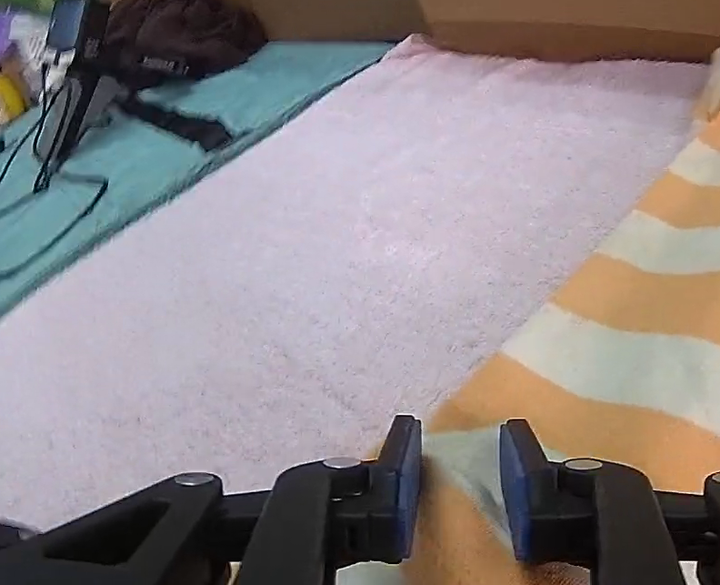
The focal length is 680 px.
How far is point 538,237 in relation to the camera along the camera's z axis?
0.268 m

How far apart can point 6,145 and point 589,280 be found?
952 mm

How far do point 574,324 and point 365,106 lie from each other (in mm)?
290

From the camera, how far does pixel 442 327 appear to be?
0.809 ft

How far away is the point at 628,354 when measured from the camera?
182 mm

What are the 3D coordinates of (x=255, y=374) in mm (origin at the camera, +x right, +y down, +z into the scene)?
(-41, 32, 264)

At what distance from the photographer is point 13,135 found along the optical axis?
0.962 metres

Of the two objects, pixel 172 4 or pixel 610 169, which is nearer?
pixel 610 169

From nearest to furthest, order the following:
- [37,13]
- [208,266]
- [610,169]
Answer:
1. [610,169]
2. [208,266]
3. [37,13]

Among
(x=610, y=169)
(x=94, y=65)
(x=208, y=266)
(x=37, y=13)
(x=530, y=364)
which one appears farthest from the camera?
(x=37, y=13)

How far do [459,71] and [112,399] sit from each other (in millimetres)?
301

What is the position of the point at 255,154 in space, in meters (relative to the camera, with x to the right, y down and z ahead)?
(-0.073, -0.094, 0.457)

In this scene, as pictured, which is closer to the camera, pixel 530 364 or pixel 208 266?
pixel 530 364

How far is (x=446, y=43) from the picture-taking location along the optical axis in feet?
1.540

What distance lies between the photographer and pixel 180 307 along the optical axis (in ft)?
1.070

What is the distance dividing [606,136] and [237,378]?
0.207 m

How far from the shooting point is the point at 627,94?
1.102ft

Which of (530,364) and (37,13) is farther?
(37,13)

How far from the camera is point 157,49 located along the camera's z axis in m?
0.709

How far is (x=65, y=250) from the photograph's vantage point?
1.502 feet

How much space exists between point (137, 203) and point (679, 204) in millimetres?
374

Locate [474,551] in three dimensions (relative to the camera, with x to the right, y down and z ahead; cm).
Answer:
(2.2, 5.4, 13.2)

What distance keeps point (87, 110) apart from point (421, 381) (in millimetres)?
609
